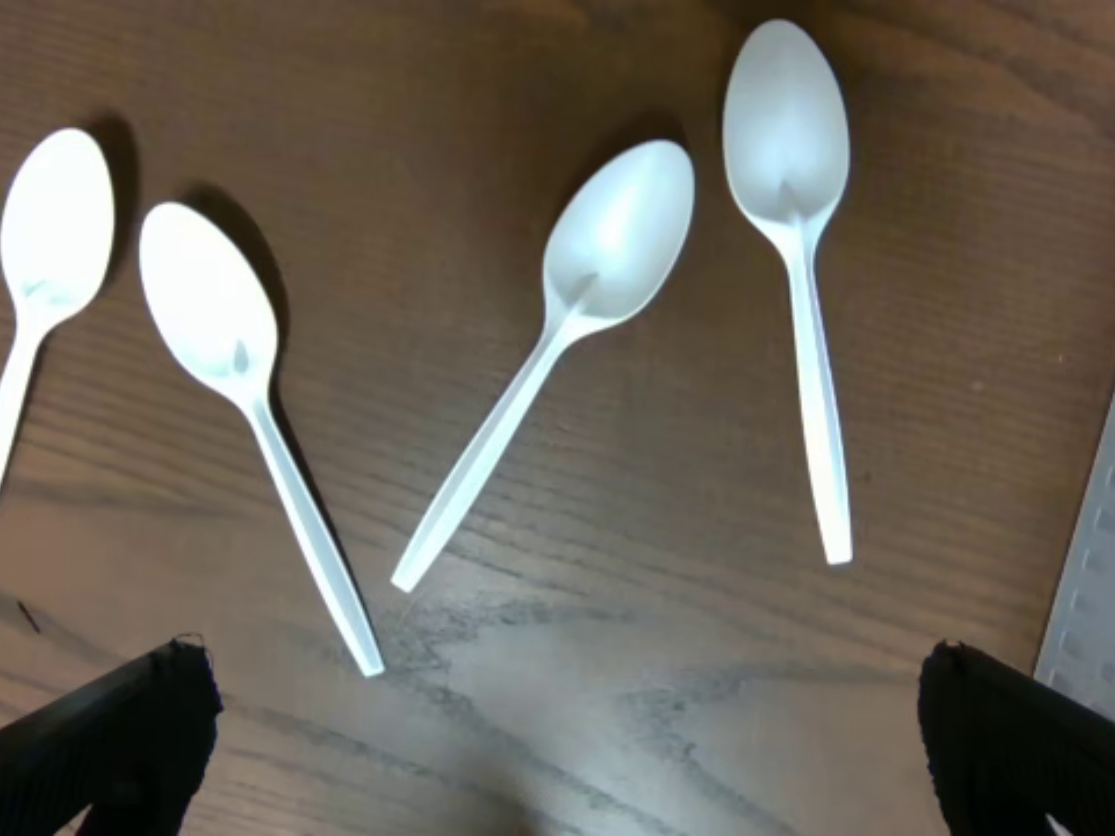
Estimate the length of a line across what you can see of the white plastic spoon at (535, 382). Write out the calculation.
Actual size ≈ 15.4 cm
Opposite edges: (433, 561), (672, 144)
Apparent size = √((672 - 433)² + (561 - 144)²) = 481 px
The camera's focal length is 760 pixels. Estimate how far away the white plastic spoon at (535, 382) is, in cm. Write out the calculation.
Depth = focal length · actual size / apparent size = 760 · 15.4 / 481 = 24.3 cm
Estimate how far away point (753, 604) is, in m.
0.25
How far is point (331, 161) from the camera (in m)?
0.24
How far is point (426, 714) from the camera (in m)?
0.26
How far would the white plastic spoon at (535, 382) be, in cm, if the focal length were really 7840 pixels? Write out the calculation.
Depth = focal length · actual size / apparent size = 7840 · 15.4 / 481 = 251.0 cm
